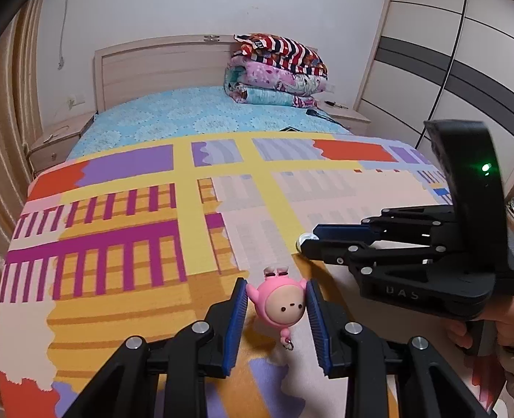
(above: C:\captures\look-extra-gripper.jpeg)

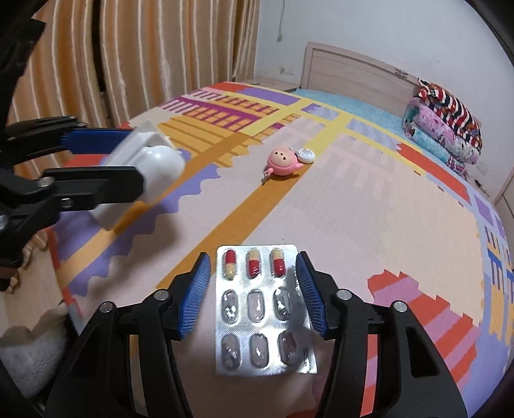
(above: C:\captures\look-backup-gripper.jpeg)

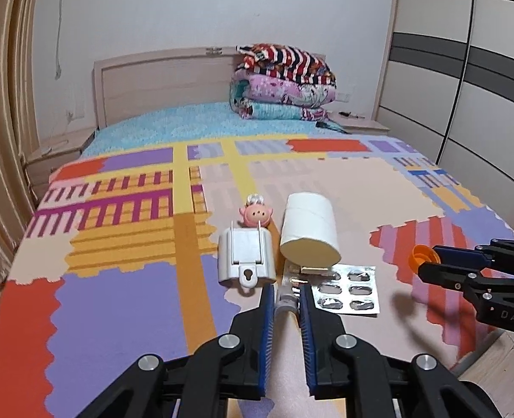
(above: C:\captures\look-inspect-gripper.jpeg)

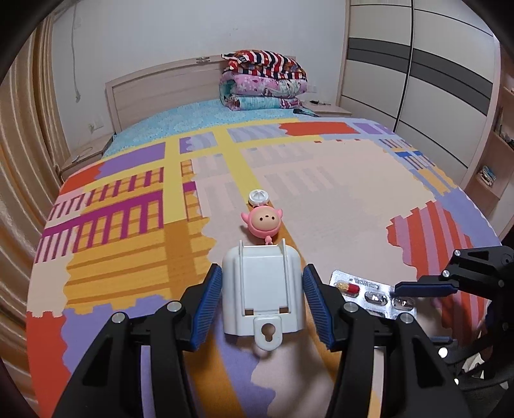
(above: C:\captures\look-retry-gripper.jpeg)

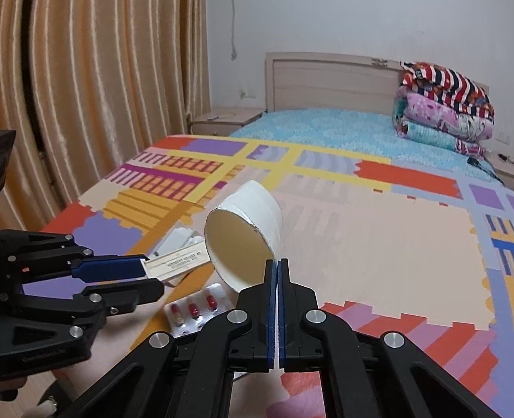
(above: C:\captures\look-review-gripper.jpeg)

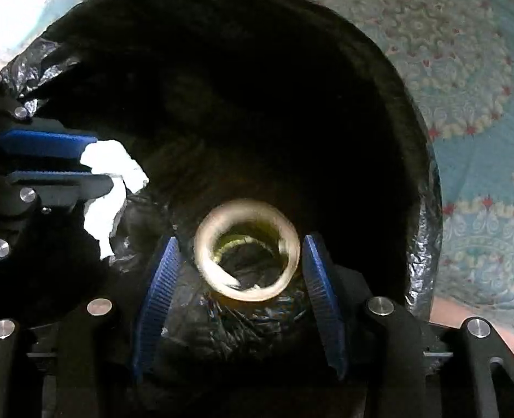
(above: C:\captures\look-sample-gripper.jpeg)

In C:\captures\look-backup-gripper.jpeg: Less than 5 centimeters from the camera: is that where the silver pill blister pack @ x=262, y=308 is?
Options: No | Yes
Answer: No
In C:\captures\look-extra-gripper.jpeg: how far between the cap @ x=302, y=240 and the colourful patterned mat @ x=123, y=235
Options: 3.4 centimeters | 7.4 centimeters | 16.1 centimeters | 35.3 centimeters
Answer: 16.1 centimeters
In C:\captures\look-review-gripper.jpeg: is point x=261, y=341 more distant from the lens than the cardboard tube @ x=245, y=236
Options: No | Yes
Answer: No
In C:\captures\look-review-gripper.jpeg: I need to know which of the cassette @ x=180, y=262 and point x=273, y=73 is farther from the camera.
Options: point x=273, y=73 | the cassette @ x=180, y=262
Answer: point x=273, y=73
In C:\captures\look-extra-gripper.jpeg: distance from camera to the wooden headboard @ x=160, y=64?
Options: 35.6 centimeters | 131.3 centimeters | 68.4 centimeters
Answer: 131.3 centimeters
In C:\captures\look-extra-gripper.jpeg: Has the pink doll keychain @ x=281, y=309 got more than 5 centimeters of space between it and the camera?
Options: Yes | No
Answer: Yes
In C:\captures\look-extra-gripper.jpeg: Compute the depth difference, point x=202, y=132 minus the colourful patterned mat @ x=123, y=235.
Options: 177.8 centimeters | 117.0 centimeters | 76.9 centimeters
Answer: 76.9 centimeters
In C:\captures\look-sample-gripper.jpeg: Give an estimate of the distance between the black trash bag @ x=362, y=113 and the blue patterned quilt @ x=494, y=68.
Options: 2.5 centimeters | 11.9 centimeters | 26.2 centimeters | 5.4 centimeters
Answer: 26.2 centimeters
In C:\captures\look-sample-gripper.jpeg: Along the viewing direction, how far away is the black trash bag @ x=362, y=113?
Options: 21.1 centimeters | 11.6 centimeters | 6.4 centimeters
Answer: 11.6 centimeters
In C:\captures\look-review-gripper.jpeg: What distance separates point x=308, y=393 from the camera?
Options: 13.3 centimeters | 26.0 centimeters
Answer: 13.3 centimeters
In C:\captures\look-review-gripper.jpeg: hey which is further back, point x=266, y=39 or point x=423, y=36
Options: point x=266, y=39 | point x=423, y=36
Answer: point x=266, y=39
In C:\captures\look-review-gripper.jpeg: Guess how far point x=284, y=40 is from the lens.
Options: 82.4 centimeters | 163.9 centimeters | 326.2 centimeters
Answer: 163.9 centimeters
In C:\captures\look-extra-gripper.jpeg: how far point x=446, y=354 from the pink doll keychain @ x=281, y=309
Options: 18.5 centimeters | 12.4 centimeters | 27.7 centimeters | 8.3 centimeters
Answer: 18.5 centimeters
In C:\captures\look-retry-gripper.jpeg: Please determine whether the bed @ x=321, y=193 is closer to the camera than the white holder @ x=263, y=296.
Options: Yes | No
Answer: No
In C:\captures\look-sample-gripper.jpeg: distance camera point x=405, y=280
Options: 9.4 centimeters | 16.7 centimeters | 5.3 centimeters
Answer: 9.4 centimeters
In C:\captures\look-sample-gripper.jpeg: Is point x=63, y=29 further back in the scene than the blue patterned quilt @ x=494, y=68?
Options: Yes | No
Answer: No
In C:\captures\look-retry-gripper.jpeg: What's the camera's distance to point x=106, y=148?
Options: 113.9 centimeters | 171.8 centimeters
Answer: 113.9 centimeters
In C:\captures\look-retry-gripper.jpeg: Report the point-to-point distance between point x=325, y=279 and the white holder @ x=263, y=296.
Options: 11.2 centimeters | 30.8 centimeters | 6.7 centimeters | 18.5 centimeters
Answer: 6.7 centimeters
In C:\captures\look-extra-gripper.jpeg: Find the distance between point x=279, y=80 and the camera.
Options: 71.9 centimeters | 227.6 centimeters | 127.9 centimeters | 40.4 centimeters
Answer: 127.9 centimeters
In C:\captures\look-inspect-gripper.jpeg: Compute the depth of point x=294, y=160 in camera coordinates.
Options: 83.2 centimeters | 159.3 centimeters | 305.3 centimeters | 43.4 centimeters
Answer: 43.4 centimeters
